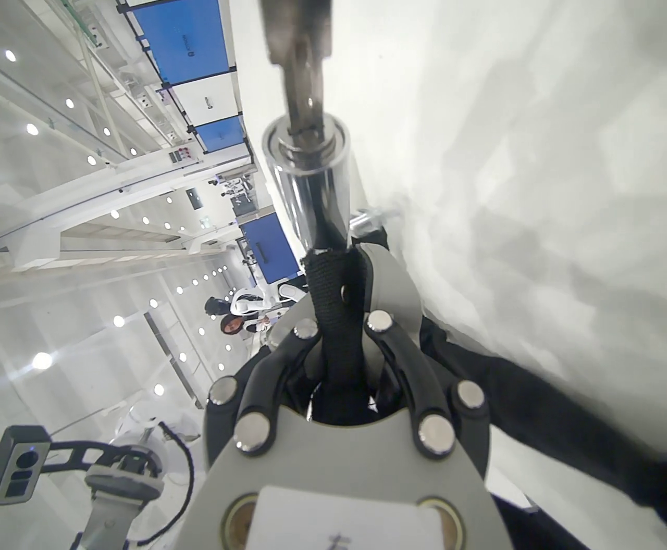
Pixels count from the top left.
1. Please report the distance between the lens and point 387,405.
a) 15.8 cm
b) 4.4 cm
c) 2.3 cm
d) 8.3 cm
d
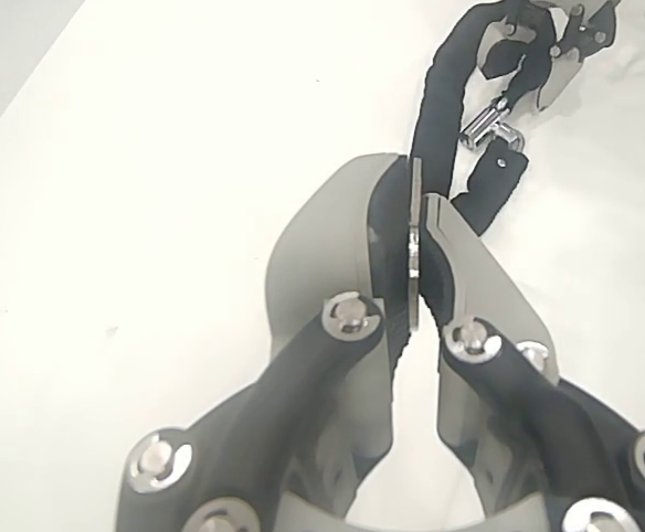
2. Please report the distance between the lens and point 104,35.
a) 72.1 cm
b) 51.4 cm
b
